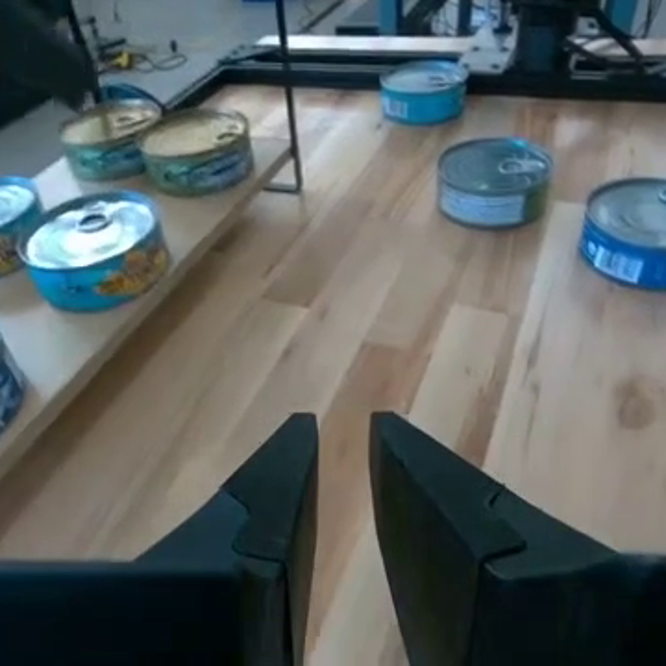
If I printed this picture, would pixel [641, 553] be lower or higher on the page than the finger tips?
lower
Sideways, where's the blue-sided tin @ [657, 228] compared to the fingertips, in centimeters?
right 21.5 centimeters
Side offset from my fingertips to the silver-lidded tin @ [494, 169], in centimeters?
right 13.9 centimeters
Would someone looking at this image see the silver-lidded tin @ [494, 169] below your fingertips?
no
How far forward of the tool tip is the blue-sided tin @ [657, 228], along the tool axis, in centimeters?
27.6 centimeters
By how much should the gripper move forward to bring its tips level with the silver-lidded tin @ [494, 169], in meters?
0.369 meters
